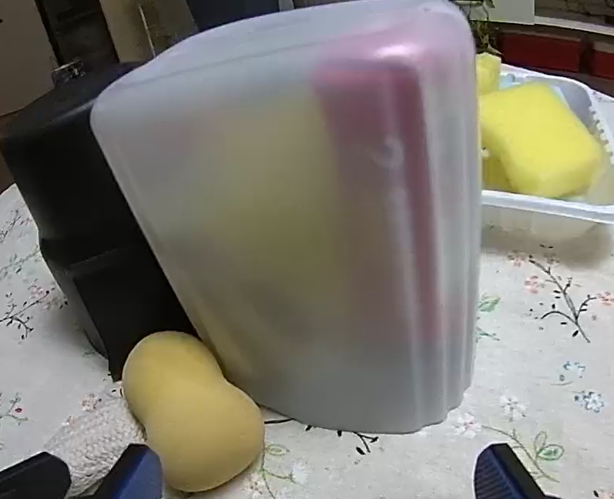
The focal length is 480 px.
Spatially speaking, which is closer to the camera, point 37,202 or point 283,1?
point 37,202

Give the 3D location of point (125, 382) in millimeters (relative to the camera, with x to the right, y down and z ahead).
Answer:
(-62, 43, 147)

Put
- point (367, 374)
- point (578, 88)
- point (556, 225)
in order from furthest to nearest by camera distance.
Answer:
point (578, 88) → point (556, 225) → point (367, 374)

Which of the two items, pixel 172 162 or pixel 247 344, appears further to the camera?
pixel 247 344

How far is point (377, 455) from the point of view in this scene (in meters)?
0.15

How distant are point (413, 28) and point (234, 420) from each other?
0.390 ft

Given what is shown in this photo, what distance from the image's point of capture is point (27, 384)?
20.2cm

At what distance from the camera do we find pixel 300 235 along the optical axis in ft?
0.37

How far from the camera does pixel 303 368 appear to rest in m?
0.14

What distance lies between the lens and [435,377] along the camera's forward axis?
0.457 ft

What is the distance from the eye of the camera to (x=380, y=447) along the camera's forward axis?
15.0cm

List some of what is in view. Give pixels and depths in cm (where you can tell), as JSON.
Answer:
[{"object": "frosted container", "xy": [307, 252], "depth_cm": 11.5}, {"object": "white tray", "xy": [612, 195]}]

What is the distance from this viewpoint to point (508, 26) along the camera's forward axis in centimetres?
160.6

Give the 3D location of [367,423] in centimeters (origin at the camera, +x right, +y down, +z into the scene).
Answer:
(2.0, 5.8, 15.1)

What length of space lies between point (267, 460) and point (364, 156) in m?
0.11

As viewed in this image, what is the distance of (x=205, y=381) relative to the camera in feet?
0.47

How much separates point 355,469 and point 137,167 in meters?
0.12

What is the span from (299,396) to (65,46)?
9.320 feet
